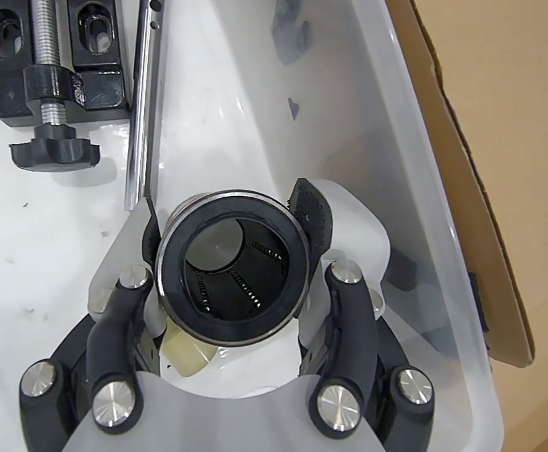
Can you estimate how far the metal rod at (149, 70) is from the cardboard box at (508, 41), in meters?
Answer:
roughly 0.171 m
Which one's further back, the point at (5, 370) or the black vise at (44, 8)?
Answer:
the point at (5, 370)
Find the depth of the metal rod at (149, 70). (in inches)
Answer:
roughly 5.2 in
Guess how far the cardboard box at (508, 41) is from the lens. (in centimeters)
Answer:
roughly 13.2 cm
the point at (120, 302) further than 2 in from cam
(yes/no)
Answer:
yes
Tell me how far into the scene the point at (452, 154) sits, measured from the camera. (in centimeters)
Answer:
roughly 7.4 cm
